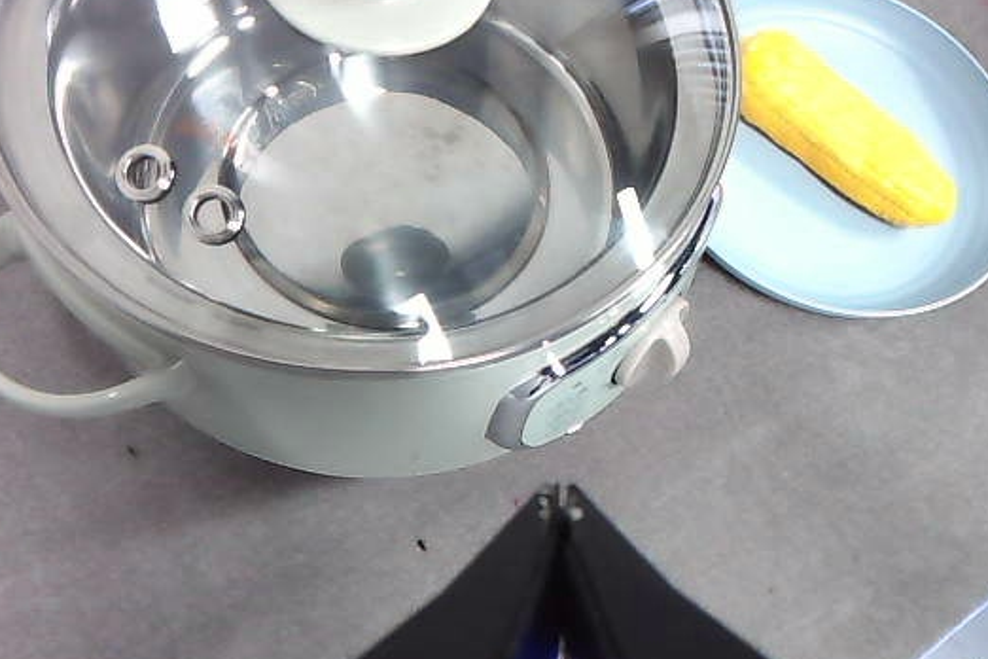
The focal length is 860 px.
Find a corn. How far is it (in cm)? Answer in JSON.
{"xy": [848, 129], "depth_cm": 42.5}
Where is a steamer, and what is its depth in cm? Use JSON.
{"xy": [347, 417], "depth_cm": 26.7}
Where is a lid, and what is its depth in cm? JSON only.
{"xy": [564, 95], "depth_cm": 37.9}
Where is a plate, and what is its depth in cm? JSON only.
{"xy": [962, 247], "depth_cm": 43.9}
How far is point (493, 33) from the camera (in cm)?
37.7
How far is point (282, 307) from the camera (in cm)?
31.9
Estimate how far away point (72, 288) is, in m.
0.253
